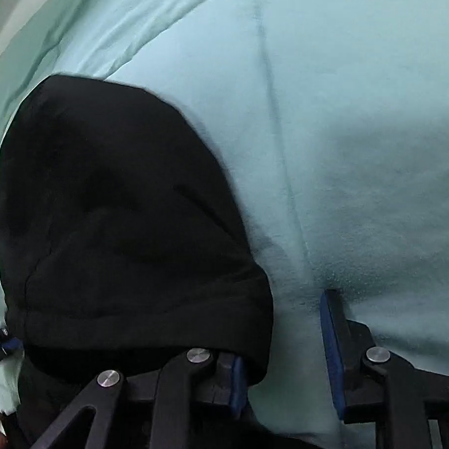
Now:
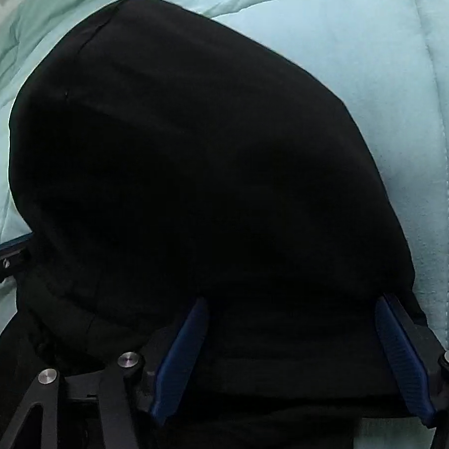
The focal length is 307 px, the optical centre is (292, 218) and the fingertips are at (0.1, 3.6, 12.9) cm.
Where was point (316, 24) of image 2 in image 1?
[179, 47]
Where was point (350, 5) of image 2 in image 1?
[202, 19]
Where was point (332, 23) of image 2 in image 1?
[189, 42]
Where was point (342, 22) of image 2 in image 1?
[196, 37]
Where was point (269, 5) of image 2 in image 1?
[149, 45]
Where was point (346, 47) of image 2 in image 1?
[197, 58]
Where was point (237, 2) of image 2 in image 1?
[130, 50]
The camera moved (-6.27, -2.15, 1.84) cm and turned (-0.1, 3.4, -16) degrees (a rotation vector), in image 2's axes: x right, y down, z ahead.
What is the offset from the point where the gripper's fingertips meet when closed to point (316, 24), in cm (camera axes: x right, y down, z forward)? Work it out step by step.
Same point in image 1: (179, 47)
Lens distortion: too large to triangulate
Depth ≈ 14.4 cm
Right of the camera ≈ 1.3 cm
Down from the camera ≈ -10.6 cm
Offset = (right, down, depth) - fingertips = (1.3, -10.6, 14.4) - (0.1, 3.6, 12.9) = (1.2, -14.2, 1.5) cm
Is that point where the fingertips would close? no
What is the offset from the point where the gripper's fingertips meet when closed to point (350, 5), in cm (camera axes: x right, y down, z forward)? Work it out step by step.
Same point in image 1: (202, 19)
Lens distortion: too large to triangulate
Depth ≈ 14.0 cm
Right of the camera ≈ 3.3 cm
Down from the camera ≈ -12.0 cm
Offset = (right, down, depth) - fingertips = (3.3, -12.0, 14.0) - (0.1, 3.6, 12.9) = (3.2, -15.6, 1.1) cm
Is that point where the fingertips would close? no
